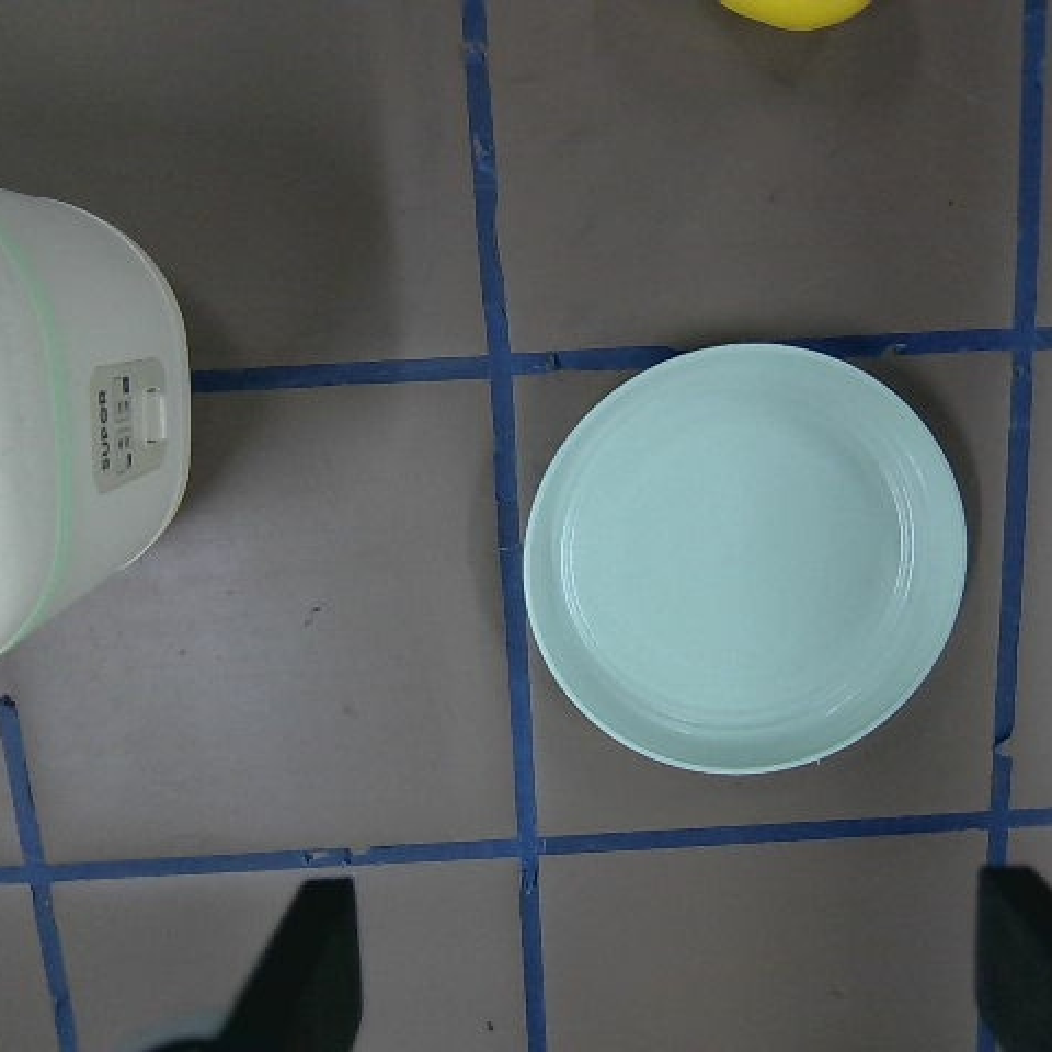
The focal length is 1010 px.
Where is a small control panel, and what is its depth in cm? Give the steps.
Pixel: (128, 428)
Edge pixels: (128, 363), (133, 479)
Apparent span = sqrt((133 - 128)^2 + (479 - 363)^2) = 116 px
Actual span ≈ 4.2 cm
Distance = focal length * actual span / apparent span = 1010 * 4.2 / 116 = 36.6 cm
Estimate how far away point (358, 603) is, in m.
0.48
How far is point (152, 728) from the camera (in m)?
0.50
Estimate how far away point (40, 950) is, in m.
0.52
